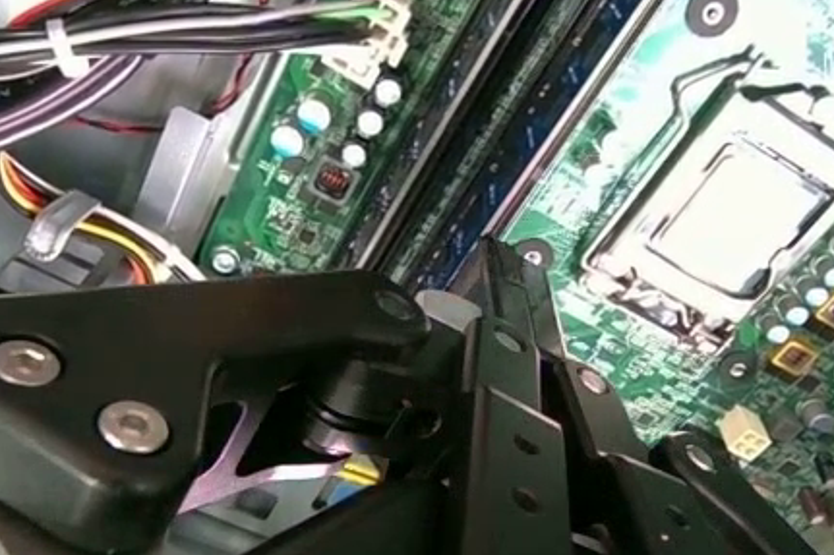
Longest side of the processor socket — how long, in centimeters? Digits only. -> 6.7
